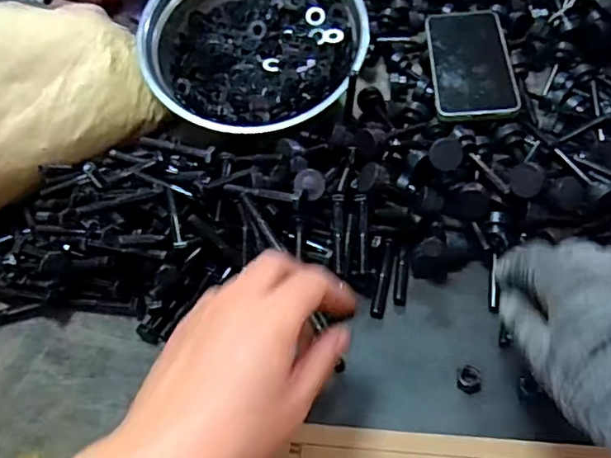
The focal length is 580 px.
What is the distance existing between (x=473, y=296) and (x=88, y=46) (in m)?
0.419

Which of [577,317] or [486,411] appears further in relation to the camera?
[486,411]

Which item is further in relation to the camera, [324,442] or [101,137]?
[101,137]

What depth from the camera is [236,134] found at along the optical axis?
55.9cm

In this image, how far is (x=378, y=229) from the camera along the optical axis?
0.462 metres

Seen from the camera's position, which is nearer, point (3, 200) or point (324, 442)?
point (324, 442)

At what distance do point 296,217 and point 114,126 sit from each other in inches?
8.26

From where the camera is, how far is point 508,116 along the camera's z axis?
0.531 meters

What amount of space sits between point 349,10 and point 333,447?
416mm

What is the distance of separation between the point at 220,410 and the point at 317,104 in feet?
1.162

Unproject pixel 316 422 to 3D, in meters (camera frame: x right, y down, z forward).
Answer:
(0.008, 0.133, 0.392)

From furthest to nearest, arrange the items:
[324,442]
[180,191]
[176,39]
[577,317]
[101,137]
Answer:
[176,39] > [101,137] > [180,191] > [324,442] > [577,317]

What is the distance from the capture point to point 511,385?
15.38 inches

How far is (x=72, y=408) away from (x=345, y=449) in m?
0.196

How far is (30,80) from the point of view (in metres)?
0.525

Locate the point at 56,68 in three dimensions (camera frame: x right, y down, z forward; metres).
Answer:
(-0.224, -0.144, 0.539)

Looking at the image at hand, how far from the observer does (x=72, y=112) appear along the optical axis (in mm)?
530

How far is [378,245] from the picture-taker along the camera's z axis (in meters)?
0.458

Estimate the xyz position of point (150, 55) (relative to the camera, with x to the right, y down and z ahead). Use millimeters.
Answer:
(-148, -166, 573)

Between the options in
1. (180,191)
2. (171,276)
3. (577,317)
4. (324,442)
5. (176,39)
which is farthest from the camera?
(176,39)

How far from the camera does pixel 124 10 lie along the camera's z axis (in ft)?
2.418

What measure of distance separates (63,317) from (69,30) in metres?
0.264

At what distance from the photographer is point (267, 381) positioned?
0.882 ft
